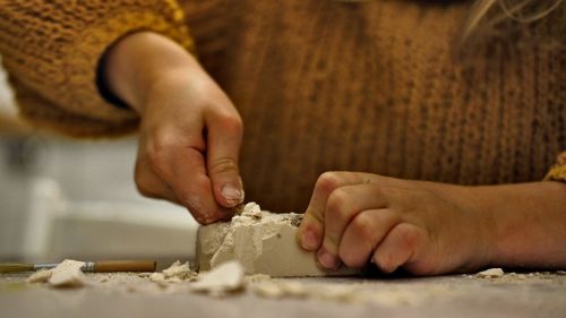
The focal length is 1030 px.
Question: Verify: the spot at pixel x=328, y=6 has smaller depth from the camera than the spot at pixel x=250, y=259.
Answer: No.

Question: Let me know the depth of the clay crumb at x=221, y=280. In inches, please.
Answer: Looks like 18.0in.

Question: nearer the camera? the spot at pixel x=172, y=117 or the spot at pixel x=357, y=143
Answer: The spot at pixel x=172, y=117 is the nearer one.

Question: From the camera, how far is the piece of clay at x=258, y=245 (inches)?
Answer: Around 21.2in.

